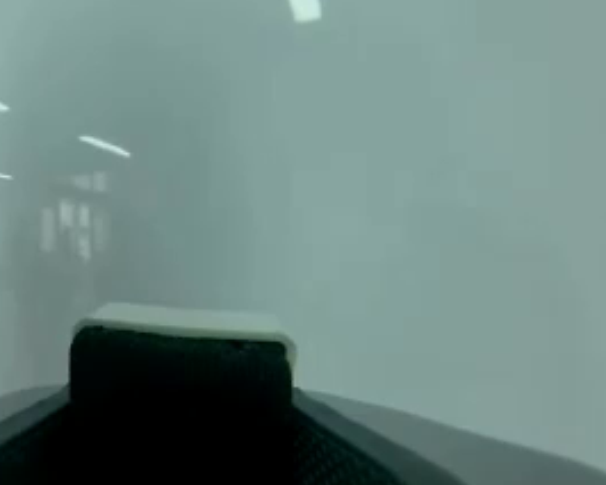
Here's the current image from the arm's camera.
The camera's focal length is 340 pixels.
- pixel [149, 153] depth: 18.7 centimeters
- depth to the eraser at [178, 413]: 8.6 centimeters
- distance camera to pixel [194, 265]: 18.5 centimeters
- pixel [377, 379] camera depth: 17.6 centimeters
